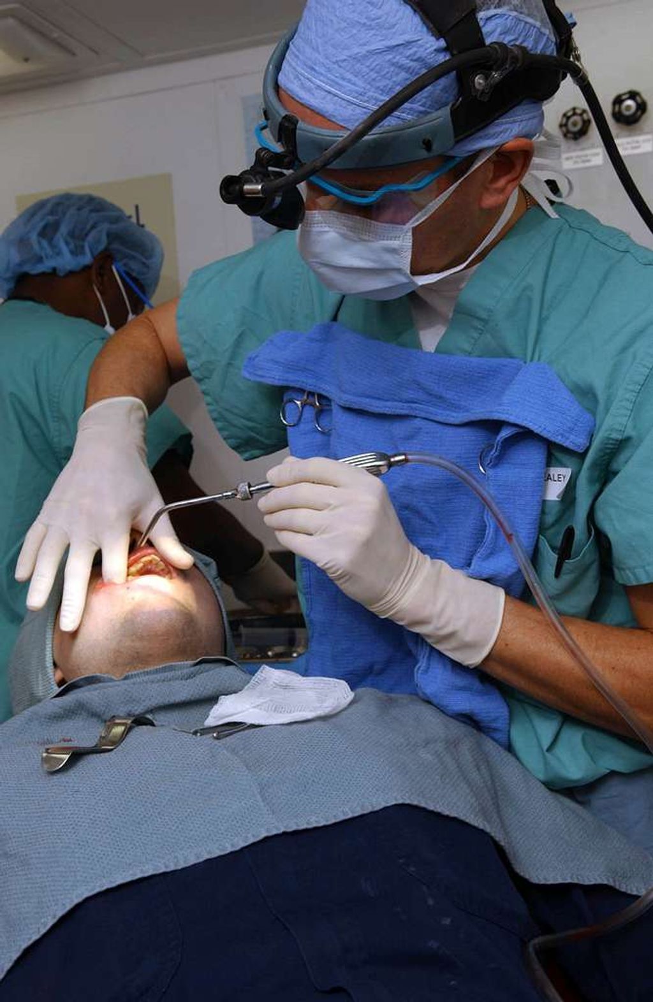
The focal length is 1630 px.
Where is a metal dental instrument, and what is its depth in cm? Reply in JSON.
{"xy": [249, 490], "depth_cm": 124.4}
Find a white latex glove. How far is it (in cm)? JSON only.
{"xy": [378, 557], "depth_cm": 119.7}
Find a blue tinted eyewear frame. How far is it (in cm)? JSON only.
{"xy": [358, 194], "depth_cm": 115.2}
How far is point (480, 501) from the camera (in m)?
1.239
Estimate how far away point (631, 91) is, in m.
1.694
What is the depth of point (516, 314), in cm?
124.7
